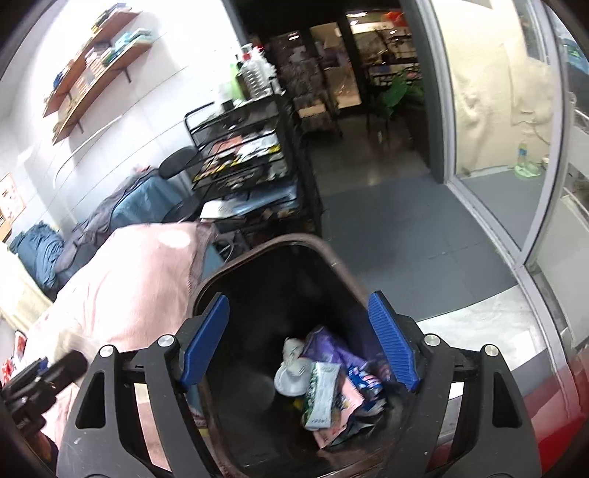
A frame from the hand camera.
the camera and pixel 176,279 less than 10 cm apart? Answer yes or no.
no
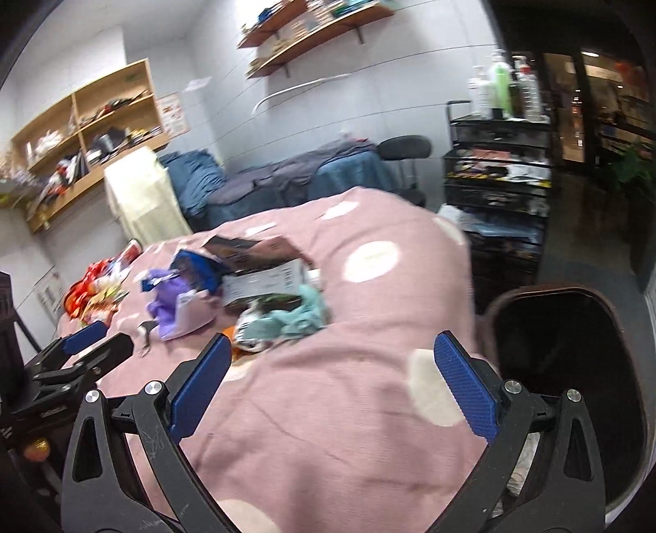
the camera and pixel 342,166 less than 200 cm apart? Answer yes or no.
yes
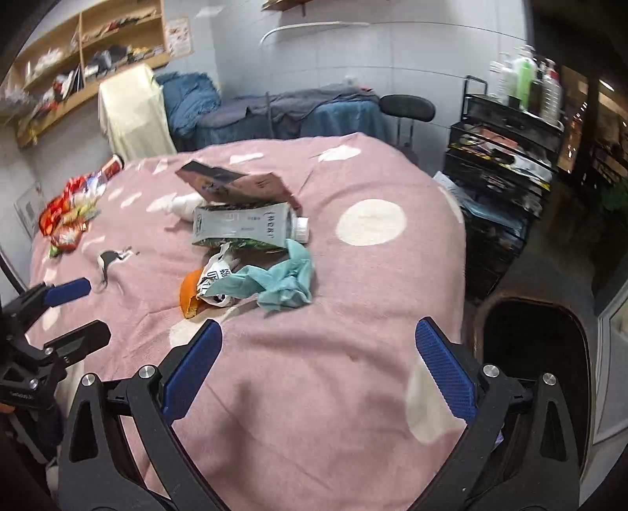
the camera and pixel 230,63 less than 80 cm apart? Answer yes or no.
no
